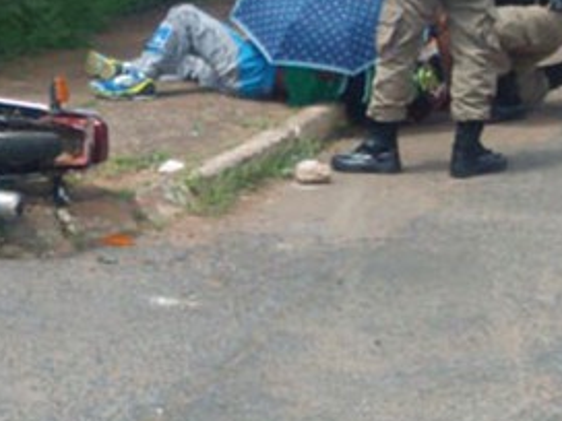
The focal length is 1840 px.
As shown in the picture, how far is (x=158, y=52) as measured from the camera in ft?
30.3

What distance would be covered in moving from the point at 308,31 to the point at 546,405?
3696mm

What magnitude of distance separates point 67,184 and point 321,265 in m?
1.24

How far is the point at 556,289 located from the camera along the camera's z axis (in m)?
6.33

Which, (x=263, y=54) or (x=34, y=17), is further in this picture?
(x=34, y=17)

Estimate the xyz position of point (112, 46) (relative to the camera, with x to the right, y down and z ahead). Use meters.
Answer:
(-0.98, -0.95, 10.67)

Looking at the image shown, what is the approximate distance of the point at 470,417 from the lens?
5.17 m

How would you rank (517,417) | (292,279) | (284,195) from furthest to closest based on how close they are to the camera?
(284,195), (292,279), (517,417)

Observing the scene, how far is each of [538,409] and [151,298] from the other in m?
1.54

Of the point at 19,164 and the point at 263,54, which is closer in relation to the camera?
the point at 19,164

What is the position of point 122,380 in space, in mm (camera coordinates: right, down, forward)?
(-465, 501, 5429)

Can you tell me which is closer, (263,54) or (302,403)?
(302,403)

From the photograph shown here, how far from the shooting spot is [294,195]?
304 inches

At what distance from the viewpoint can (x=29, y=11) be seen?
1048 centimetres

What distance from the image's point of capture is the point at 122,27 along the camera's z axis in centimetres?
1128

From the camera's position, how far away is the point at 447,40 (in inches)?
328

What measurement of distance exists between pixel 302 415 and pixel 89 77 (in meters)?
4.80

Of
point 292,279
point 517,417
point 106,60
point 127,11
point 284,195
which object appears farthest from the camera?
point 127,11

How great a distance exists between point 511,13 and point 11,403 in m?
4.04

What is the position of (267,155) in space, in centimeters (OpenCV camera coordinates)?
(-6, -24, 802)

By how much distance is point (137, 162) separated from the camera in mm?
7843

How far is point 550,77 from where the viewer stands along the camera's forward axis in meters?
9.12

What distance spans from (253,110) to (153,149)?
93 centimetres
